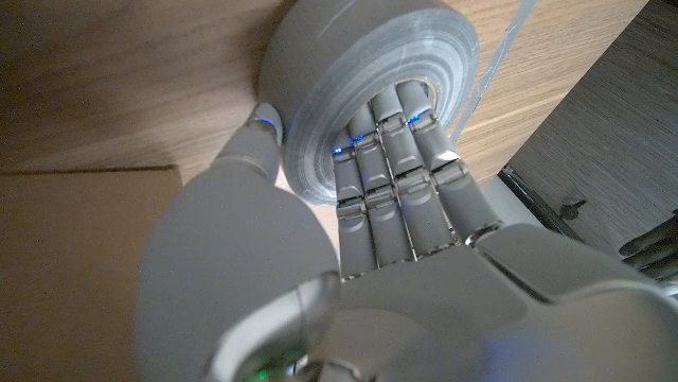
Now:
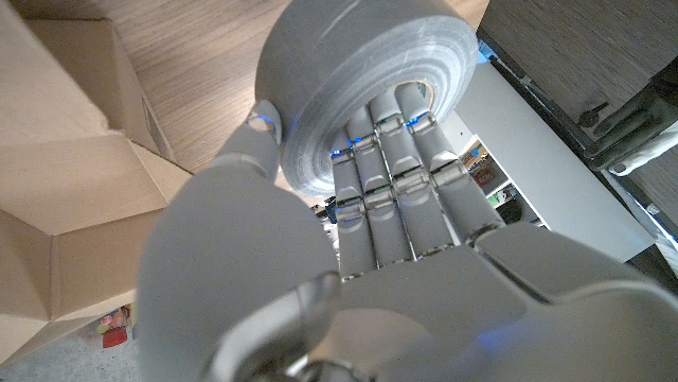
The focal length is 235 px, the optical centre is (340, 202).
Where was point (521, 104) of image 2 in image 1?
[505, 190]
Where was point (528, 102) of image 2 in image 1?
[511, 189]
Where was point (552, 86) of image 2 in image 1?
[533, 179]
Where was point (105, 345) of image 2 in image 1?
out of view
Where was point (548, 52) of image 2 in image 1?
[527, 150]
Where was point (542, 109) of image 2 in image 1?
[525, 197]
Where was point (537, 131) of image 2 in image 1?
[522, 216]
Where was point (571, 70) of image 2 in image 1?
[549, 168]
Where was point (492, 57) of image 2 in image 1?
hidden
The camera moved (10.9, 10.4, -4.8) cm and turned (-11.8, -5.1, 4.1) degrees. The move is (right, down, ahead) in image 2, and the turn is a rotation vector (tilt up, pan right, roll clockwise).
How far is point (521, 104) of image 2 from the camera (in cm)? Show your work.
Same point in image 1: (505, 190)
Lens distortion: small, but non-square pixels can throw off triangulation
Depth ≈ 161.5 cm
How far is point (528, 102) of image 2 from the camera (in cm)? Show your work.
Same point in image 1: (511, 189)
Lens distortion: small, but non-square pixels can throw off triangulation
Depth ≈ 160.6 cm
